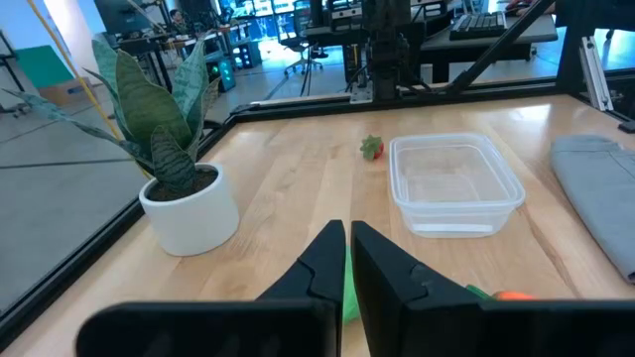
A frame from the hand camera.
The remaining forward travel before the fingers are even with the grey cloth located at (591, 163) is 279 mm.
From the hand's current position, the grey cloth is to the right.
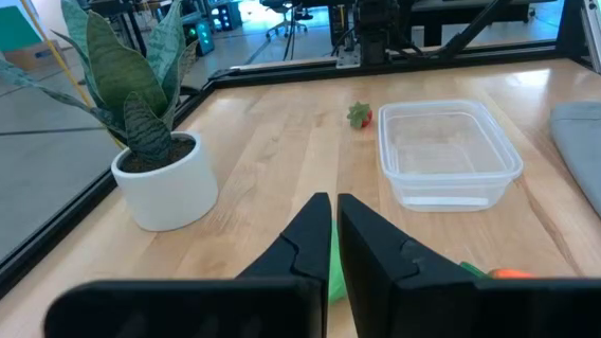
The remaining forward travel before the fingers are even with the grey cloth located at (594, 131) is 279 mm.
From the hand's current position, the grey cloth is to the right.
